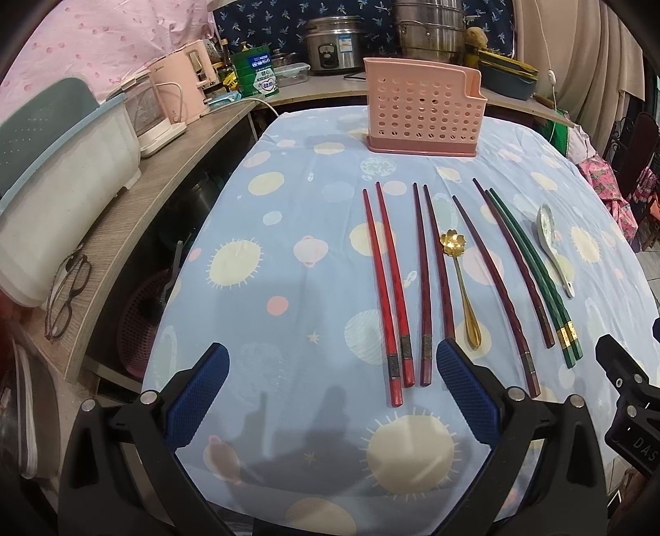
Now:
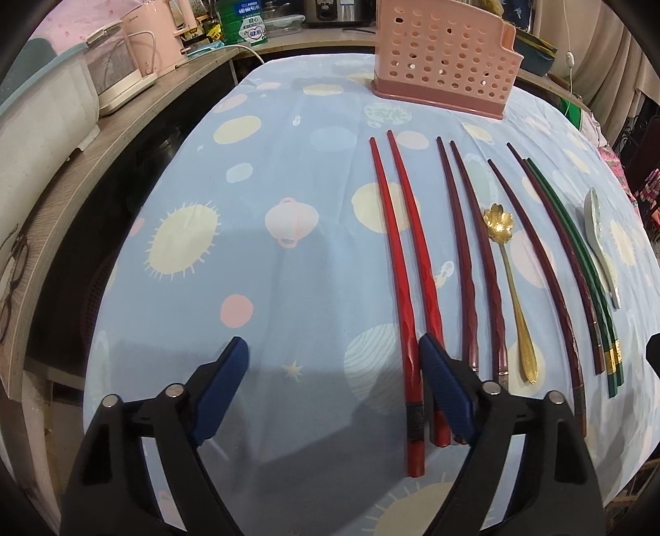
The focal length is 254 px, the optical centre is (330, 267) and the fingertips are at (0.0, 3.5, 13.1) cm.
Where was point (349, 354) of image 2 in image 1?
[347, 327]
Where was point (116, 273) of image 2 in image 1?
[180, 287]
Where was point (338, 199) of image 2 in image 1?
[341, 236]
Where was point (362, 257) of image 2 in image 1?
[356, 271]
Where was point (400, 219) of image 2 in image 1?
[382, 246]
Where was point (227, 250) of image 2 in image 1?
[269, 269]
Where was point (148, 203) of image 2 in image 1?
[201, 237]
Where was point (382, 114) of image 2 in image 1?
[373, 168]
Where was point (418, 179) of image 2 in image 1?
[396, 217]
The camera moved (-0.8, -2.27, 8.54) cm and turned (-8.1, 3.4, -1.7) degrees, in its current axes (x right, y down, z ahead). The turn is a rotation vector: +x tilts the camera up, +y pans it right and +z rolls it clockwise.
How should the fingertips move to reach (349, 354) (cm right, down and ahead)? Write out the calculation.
In image 1: (347, 327)
Lens distortion: small
With the camera's turn undone = (347, 327) rotated by (8.1, -3.4, 1.7) degrees = (330, 290)
Parallax in y = 290 - 354 = -64 px
Pixels from centre = 290 - 267 = 23 px
Depth = (focal length × move down - pixels from centre × move ahead) / parallax = (254 × (-2.27) - 23 × 8.54) / (-64) = (-576.58 - 196.42) / (-64) = -773 / (-64) = 12.1 cm
Right of the camera ≈ 0.9 cm
Down from the camera ≈ 4.3 cm
From the fingertips = (right, down, depth) - fingertips = (0.9, 4.3, 12.1) - (0.0, 3.5, 13.1) = (0.9, 0.8, -1.0) cm
Between the fingers? yes
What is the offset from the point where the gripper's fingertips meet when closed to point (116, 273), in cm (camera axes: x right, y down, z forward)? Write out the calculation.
In image 1: (180, 287)
Lens distortion: too large to triangulate
Depth by eye ≈ 15.1 cm
Right of the camera ≈ -17.4 cm
Down from the camera ≈ 0.5 cm
From the fingertips = (right, down, depth) - fingertips = (-17.4, 0.5, 15.1) - (0.0, 3.5, 13.1) = (-17.4, -3.0, 2.0) cm
Between the fingers? no
